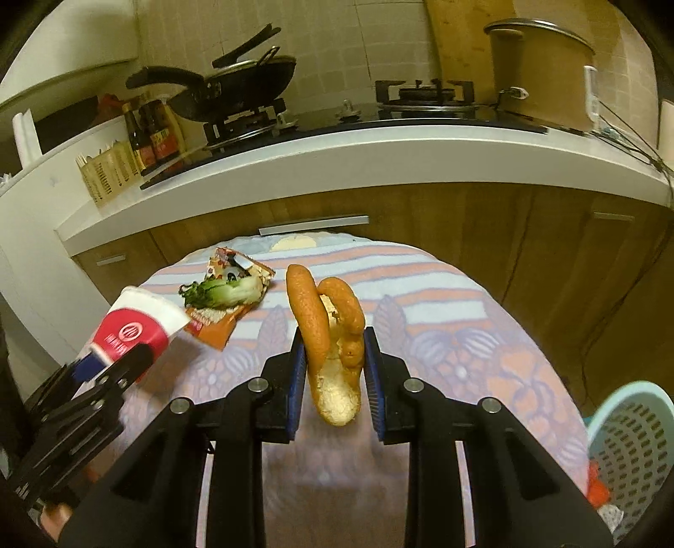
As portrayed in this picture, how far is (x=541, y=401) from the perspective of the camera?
0.416 feet

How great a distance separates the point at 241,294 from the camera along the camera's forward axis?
227 millimetres

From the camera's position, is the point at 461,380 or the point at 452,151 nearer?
the point at 461,380

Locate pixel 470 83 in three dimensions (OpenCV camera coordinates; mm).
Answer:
(293, -418, 394)

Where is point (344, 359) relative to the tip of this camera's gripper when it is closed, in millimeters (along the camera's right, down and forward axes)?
(3, 1, -19)

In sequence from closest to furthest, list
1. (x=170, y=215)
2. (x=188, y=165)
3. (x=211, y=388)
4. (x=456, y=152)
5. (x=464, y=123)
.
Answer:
(x=211, y=388), (x=456, y=152), (x=464, y=123), (x=170, y=215), (x=188, y=165)

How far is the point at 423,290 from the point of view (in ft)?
0.715

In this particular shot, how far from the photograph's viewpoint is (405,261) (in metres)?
0.247

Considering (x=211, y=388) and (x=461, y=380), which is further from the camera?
(x=211, y=388)

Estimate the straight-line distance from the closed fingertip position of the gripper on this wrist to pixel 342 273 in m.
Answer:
0.130

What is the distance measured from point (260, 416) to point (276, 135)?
0.384 m

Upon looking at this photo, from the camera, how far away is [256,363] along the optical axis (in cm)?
19.8

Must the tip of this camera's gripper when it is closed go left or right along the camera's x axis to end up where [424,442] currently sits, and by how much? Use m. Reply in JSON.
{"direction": "right", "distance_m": 0.022}

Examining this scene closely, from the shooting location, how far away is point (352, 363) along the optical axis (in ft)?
0.359

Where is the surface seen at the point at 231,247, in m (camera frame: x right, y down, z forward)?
(-0.142, -0.037, 0.331)

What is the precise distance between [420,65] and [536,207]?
2.015ft

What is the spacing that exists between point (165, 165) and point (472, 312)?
0.892m

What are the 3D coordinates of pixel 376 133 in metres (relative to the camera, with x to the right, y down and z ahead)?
(0.046, -0.163, 0.266)

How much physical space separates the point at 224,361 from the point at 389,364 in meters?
0.167

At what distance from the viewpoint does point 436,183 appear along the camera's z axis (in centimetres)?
27.0

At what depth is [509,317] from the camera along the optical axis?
187 millimetres

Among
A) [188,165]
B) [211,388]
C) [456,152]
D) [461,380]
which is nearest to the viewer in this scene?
[461,380]

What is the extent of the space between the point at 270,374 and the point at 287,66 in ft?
1.873

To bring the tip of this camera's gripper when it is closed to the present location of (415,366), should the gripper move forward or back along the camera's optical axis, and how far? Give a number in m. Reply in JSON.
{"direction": "forward", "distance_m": 0.041}

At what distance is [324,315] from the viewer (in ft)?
0.353

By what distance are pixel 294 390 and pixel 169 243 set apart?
0.412m

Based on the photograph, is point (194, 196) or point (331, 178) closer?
point (331, 178)
